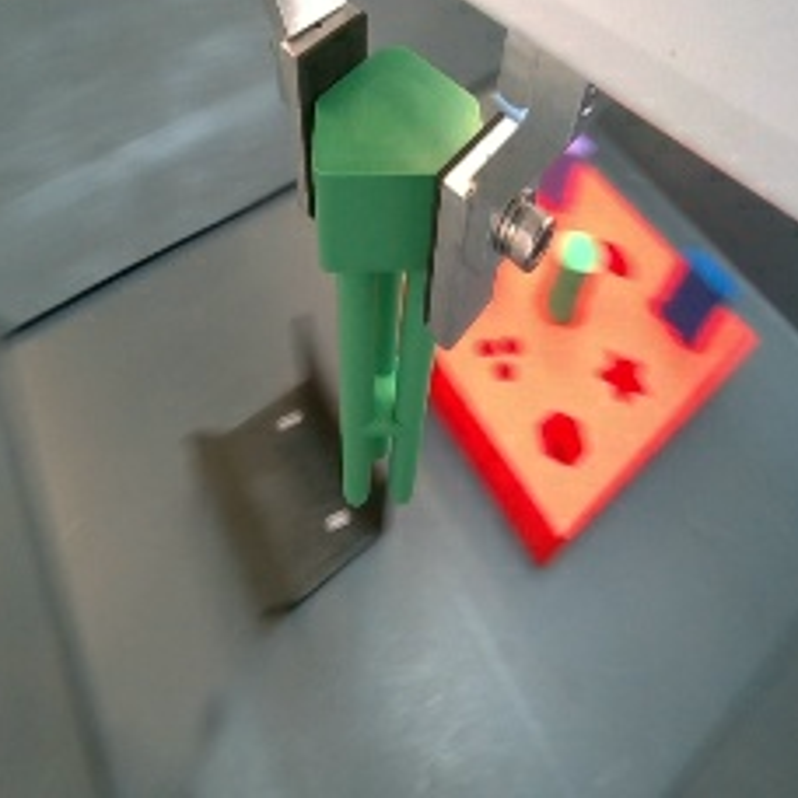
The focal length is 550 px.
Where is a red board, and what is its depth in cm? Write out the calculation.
Pixel: (558, 421)
Opposite edges: (473, 459), (673, 248)
Apparent size = √((673 - 473)² + (459 - 248)²) = 291 px
True size ≈ 23.7 cm
Distance = focal length · true size / apparent size = 550 · 23.7 / 291 = 44.8 cm
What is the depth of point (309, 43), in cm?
12.7
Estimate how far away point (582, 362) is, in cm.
43.2
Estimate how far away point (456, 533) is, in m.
0.420
